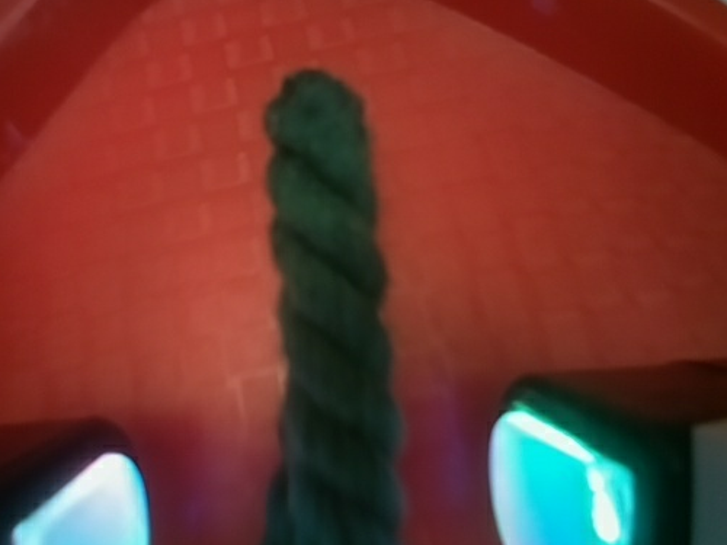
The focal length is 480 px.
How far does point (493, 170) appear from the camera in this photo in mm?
88

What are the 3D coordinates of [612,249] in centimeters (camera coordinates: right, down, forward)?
(4.3, -0.4, 8.5)

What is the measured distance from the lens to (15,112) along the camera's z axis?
0.083 meters

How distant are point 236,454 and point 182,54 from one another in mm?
76

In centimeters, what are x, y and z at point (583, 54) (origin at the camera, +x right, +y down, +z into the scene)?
(4.2, -4.1, 9.1)

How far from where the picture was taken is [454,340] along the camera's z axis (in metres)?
0.080

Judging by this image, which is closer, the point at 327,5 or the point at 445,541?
the point at 445,541

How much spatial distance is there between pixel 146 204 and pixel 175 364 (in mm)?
30

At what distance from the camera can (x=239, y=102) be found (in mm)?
89

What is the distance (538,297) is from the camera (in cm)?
8.3

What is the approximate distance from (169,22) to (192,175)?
3.5 cm

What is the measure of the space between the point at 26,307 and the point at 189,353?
0.031 m

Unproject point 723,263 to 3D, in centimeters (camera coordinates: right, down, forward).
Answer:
(6.4, -0.2, 8.6)

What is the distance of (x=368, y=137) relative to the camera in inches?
3.45

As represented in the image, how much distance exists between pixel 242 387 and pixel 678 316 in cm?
7.5

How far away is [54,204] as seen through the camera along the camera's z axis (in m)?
0.083

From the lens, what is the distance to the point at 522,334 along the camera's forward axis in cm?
8.1

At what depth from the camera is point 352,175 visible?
0.083 meters

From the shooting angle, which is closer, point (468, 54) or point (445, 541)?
point (445, 541)
